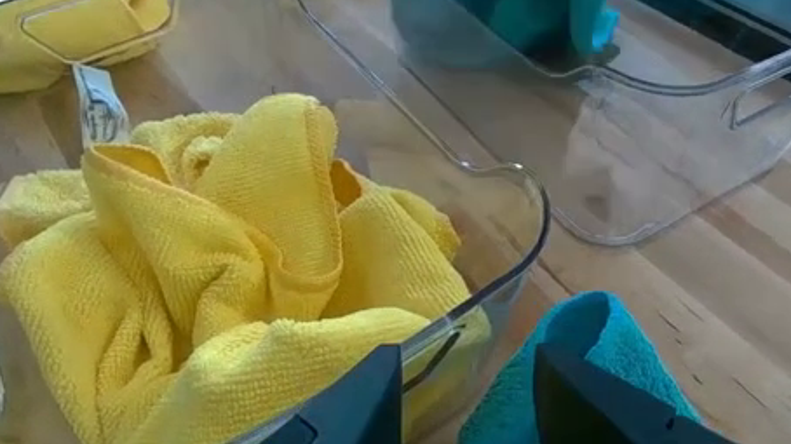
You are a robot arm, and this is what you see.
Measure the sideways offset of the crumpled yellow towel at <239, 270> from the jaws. left: 8.0 cm
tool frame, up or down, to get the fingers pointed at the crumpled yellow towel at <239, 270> down
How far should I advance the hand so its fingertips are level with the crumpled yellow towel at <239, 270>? 11.0 cm
